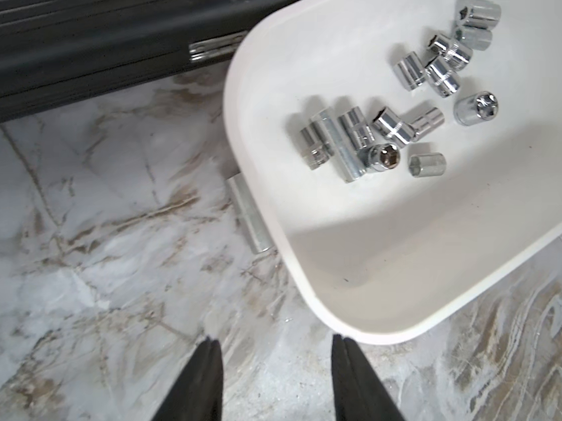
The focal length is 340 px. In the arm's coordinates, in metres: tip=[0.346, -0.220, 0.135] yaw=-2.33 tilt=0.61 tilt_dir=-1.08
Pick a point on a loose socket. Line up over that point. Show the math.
Loose socket: at (247, 213)
Going straight down, the gripper lands at: (238, 271)
Offset right in the picture: about 0.003 m
Offset up in the picture: about 0.035 m
Picture right, in the arm's axes = (cos(yaw), sin(yaw)) = (cos(-2.33), sin(-2.33)) = (-0.688, -0.725)
Picture up, in the arm's axes = (-sin(yaw), cos(yaw)) = (0.725, -0.688)
Move = offset right * picture right + offset up * picture up = 0.003 * (-0.688, -0.725) + 0.035 * (0.725, -0.688) = (0.023, -0.026) m
Goal = tip + move = (0.346, -0.220) + (0.023, -0.026) = (0.369, -0.246) m
Distance to move = sqrt(0.023^2 + (-0.026)^2) = 0.035 m
Lined up already (within 0.02 m)? 0.035 >= 0.02, so no
